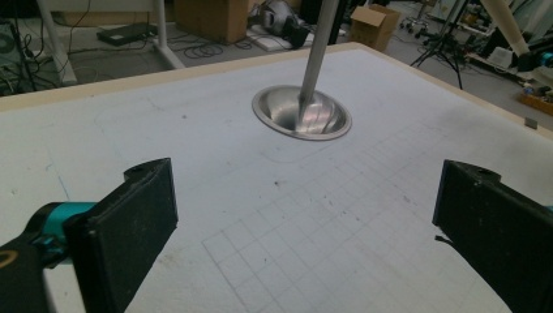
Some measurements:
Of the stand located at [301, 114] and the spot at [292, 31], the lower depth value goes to the stand located at [301, 114].
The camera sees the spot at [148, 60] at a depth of 1.83 metres.
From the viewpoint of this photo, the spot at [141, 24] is 2.11 metres away.
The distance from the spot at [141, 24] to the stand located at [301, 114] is 2.21 metres.
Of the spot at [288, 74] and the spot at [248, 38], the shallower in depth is the spot at [288, 74].
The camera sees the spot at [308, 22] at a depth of 2.81 metres.
